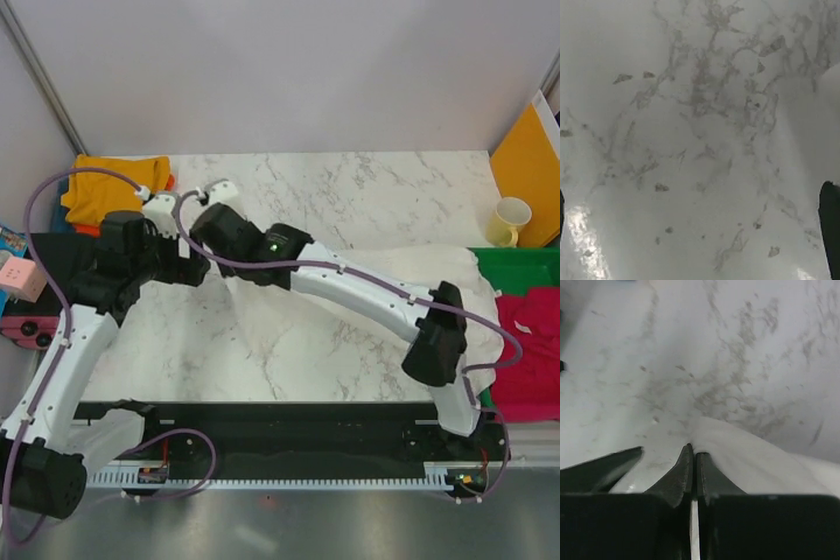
distance camera the point at (569, 265)
Tell me briefly.
Roughly 33.8 cm.

Compute the depth of the point at (774, 92) in camera coordinates. Tell me briefly.
The depth is 37.0 cm.

What is the distance between the camera and the point at (641, 60)? Tell me briefly.
Its depth is about 35.8 cm.

depth of the point at (718, 85)
Tell me briefly.
Maybe 36.5 cm.

i need the depth for the point at (793, 109)
Tell me briefly.
I'd say 37.1 cm.

What's the camera depth reading for the point at (757, 36)? Tell me briefly.
Roughly 37.2 cm.

What's the depth to the point at (659, 46)? Tell me briefly.
The camera is 36.1 cm from the point at (659, 46).

